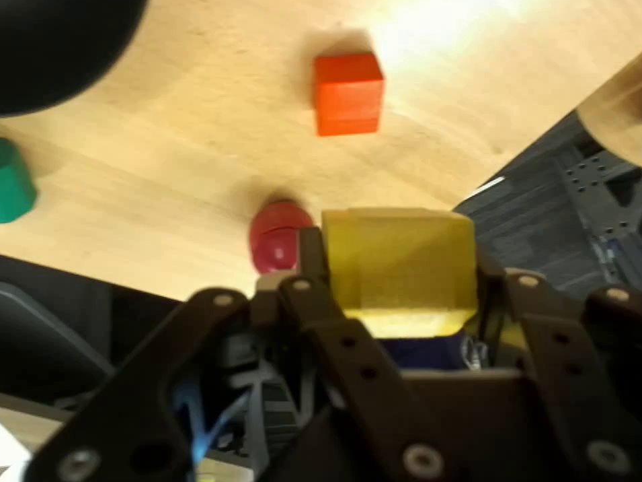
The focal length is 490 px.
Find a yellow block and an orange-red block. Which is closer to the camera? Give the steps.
Yellow block: pixel (400, 250), depth ≈ 13.7 cm
Orange-red block: pixel (350, 80), depth ≈ 27.1 cm
Comparison: 13.7 < 27.1
Closer: yellow block
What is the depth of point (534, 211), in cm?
160.5
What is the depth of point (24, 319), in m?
1.240
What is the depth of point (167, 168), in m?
0.335
